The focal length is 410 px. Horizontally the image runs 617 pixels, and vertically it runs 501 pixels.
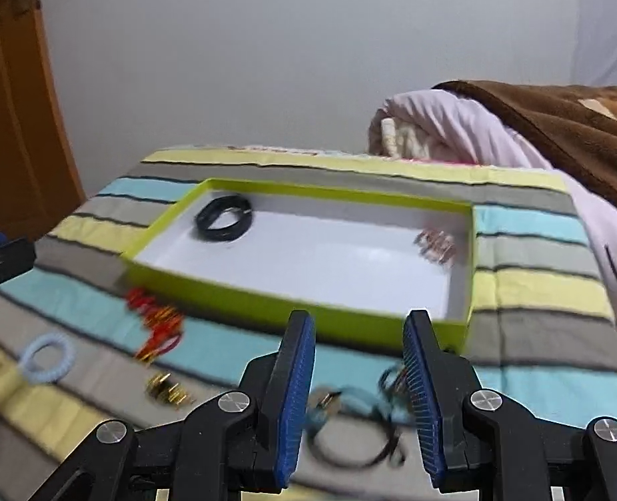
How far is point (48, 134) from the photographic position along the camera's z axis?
0.926m

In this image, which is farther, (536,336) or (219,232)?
(219,232)

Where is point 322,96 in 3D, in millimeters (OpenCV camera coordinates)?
(41, -535, 1365)

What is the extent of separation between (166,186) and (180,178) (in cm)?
2.5

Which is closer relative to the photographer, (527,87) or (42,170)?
(527,87)

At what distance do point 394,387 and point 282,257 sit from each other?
16.1cm

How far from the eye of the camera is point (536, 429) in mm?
65

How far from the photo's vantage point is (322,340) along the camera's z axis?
0.282m

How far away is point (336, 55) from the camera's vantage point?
4.223 ft

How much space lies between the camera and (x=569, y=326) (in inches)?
9.96

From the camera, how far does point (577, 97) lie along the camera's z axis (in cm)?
68.8

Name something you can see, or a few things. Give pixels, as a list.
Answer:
- green tray (292, 304)

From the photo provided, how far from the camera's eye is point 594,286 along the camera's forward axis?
0.927 feet

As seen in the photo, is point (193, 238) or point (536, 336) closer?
point (536, 336)

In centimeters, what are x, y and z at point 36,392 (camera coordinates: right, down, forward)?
(-21.0, 11.1, 25.0)

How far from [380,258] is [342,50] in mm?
1157

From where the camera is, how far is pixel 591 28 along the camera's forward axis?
1.344 metres

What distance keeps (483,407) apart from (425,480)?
0.502ft
